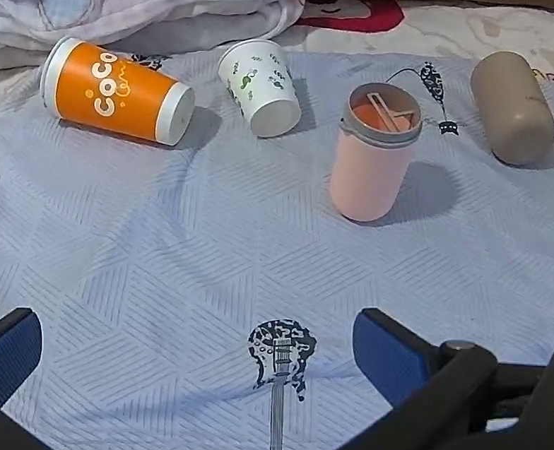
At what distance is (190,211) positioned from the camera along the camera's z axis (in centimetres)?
44.2

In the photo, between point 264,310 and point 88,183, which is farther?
point 88,183

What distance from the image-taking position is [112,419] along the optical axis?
0.34 metres

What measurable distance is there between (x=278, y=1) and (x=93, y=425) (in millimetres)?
477

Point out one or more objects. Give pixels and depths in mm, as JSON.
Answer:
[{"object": "small white cup", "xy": [258, 87], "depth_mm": 466}, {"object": "pink cup", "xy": [373, 161], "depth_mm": 380}, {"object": "blue cloth", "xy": [185, 265], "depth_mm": 410}, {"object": "orange cup", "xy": [117, 100], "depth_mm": 441}, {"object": "tan cup", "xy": [512, 117], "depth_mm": 464}]

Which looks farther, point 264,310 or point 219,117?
point 219,117

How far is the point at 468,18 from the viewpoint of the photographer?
684 mm

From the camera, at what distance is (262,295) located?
1.319ft

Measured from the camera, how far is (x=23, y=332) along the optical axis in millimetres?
121

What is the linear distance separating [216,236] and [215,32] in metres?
0.27

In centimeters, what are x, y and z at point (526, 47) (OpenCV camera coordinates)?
(36.5, -24.2, 66.4)

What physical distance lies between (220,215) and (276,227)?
0.05m

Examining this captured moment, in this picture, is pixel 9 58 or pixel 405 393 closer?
pixel 405 393

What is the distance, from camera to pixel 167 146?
1.578ft

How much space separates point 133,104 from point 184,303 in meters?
0.18

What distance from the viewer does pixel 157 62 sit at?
541 mm

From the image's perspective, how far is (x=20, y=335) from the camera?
0.388 ft

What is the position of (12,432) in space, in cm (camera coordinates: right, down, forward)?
(-3.7, 3.1, 6.5)
